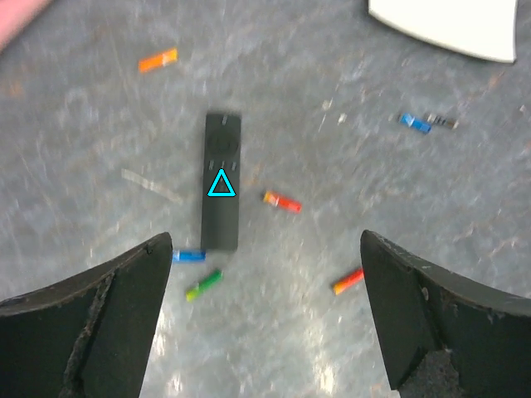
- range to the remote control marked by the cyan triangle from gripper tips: 206 mm.
